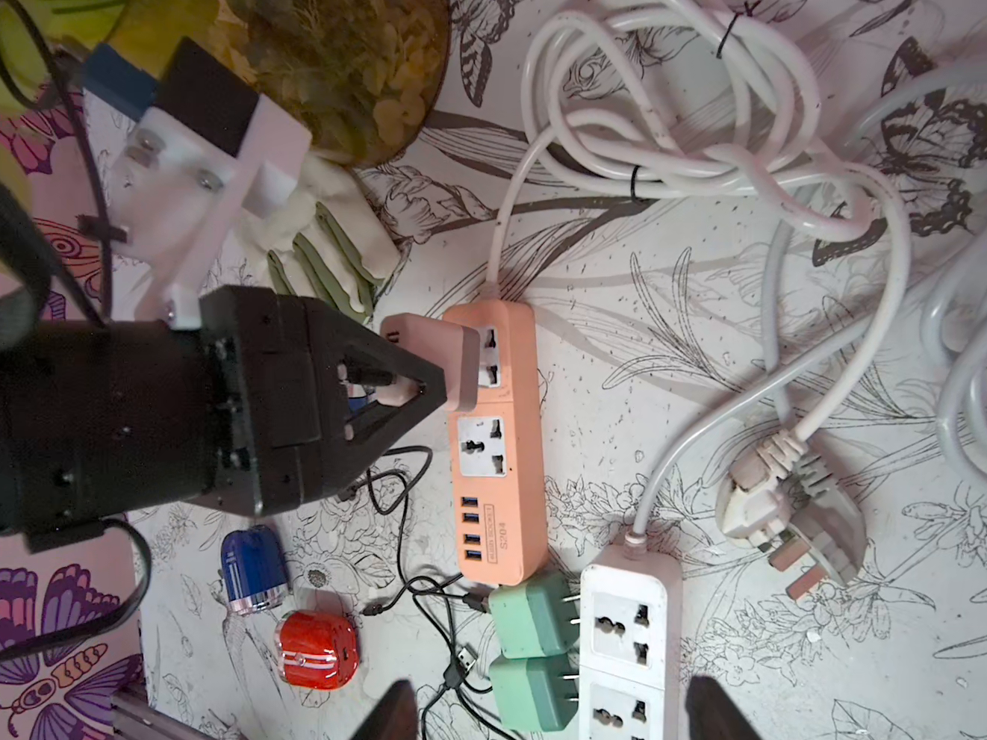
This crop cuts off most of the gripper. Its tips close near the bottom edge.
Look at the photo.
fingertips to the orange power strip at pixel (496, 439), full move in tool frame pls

0.03 meters left, 0.05 meters down, 0.20 meters forward

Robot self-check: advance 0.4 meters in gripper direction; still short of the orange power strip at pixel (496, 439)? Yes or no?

no

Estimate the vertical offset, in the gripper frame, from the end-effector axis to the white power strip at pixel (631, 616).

0.12 meters down

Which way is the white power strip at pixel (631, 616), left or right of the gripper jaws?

right

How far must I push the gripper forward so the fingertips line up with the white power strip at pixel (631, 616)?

about 0.13 meters

